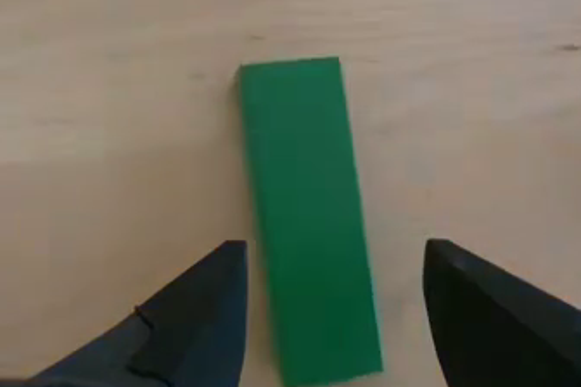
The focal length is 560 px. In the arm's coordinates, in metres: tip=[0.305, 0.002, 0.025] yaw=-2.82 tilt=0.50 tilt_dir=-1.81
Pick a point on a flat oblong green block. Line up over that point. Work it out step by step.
Flat oblong green block: pixel (310, 220)
Spot straight below the gripper: (311, 262)
Gap right in the image ~ 0.000 m
Gap up in the image ~ 0.009 m
Image right, in the arm's axes = (cos(yaw), sin(yaw)) = (cos(-2.82), sin(-2.82)) = (-0.949, -0.316)
Image up, in the arm's axes = (-sin(yaw), cos(yaw)) = (0.316, -0.949)
Move = gap right * image right + gap up * image up = 0.000 * (-0.949, -0.316) + 0.009 * (0.316, -0.949) = (0.003, -0.009) m
Goal = tip + move = (0.305, 0.002) + (0.003, -0.009) = (0.308, -0.007) m
Distance to move = sqrt(0.003**2 + (-0.009)**2) = 0.009 m
Lined up before moving (within 0.02 m)? 0.009 < 0.02, so yes
